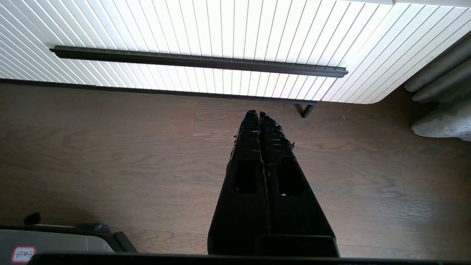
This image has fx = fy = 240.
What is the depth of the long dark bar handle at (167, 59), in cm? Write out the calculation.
True size ≈ 57.9 cm
Edge pixels: (51, 51), (348, 73)
Size in the image = sqrt((348 - 51)^2 + (73 - 51)^2) = 298 px
Depth = focal length * true size / size in the image = 240 * 57.9 / 298 = 46.6 cm
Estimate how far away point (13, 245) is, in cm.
38.3
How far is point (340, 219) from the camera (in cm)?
64.0
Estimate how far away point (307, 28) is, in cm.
37.4
